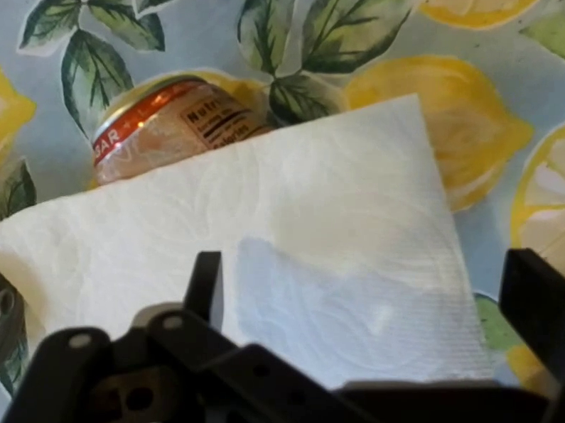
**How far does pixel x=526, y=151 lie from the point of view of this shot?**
Close to 21.9cm.

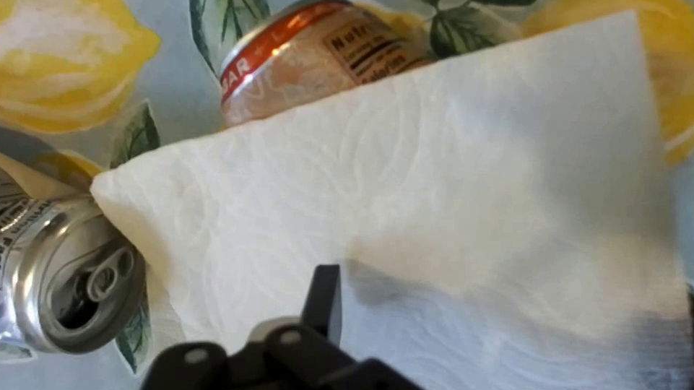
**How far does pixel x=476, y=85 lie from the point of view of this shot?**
Close to 13.0cm.

